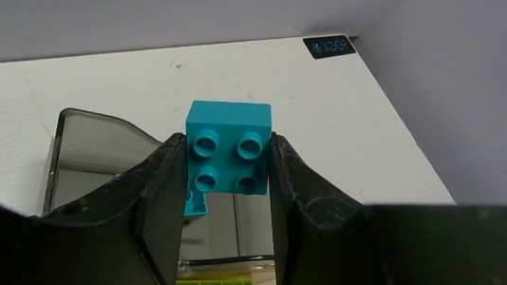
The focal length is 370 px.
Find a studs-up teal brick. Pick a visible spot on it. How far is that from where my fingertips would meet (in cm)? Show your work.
Where the fingertips would meet: pixel (229, 143), depth ≈ 14.9 cm
Studs-up teal brick: pixel (227, 133), depth ≈ 13.6 cm
Forward = object depth - fingertip depth = 13.6 - 14.9 = -1.3 cm
Right of the fingertips ≈ 0.0 cm
Down from the fingertips ≈ -0.5 cm
Straight-line distance = √(forward² + right² + down²) = √((-1.3)² + 0.0² + (-0.5)²) = 1.4 cm
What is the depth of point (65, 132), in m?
0.203
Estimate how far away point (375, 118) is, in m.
0.504
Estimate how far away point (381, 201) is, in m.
0.419
